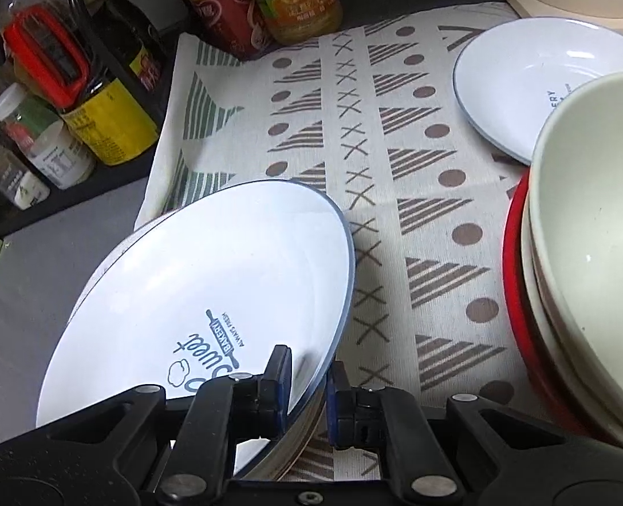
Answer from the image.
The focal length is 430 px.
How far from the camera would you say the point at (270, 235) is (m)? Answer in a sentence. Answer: It's about 0.202 meters away.
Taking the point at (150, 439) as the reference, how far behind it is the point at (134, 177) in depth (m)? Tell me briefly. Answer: Around 0.297 meters deeper.
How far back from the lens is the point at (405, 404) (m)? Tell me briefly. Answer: Roughly 0.087 meters.
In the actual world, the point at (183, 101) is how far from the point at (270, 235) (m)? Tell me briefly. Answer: Straight line: 0.198 meters.
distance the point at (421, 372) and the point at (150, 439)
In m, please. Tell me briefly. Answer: roughly 0.155 meters
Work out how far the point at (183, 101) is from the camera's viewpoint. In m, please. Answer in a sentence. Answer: The camera is 0.333 meters from the point at (183, 101).
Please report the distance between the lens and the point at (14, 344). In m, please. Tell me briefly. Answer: About 0.335 meters.
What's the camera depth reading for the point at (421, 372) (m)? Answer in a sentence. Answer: It's roughly 0.203 meters from the lens.
